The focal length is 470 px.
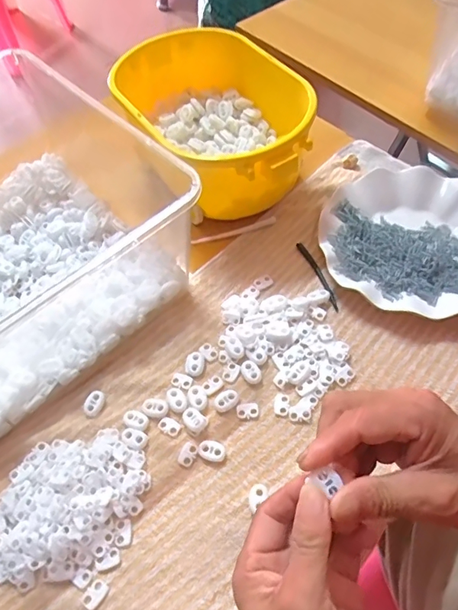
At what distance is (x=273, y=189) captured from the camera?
0.459 metres

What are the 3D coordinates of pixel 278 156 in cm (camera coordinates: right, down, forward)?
(4.5, -13.6, 42.7)

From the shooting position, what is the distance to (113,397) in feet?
1.344

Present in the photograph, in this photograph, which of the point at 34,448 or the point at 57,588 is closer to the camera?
the point at 57,588

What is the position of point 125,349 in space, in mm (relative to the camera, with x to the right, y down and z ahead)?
(-95, 41, 430)

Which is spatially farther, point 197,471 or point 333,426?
point 197,471

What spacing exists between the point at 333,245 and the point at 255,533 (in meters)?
0.278

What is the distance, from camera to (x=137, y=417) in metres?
0.393

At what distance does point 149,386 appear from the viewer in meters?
0.414

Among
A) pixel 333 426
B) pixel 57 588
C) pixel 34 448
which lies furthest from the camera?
pixel 34 448

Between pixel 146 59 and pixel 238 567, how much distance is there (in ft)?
1.696

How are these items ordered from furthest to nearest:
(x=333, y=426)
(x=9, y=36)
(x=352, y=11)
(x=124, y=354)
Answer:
(x=9, y=36)
(x=352, y=11)
(x=124, y=354)
(x=333, y=426)

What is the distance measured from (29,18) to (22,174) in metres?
1.700

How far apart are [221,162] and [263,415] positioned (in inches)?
8.84

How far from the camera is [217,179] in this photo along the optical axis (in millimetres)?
430

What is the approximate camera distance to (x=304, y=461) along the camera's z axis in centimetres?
27.9

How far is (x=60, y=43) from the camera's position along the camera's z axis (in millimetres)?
1807

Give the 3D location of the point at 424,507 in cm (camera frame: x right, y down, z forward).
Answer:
(11.2, 11.6, 26.6)

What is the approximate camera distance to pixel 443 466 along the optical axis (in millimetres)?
276

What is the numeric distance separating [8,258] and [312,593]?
1.367ft

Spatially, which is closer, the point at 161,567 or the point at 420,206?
the point at 161,567

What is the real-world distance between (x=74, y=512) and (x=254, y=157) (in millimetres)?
329

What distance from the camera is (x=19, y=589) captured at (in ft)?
1.097
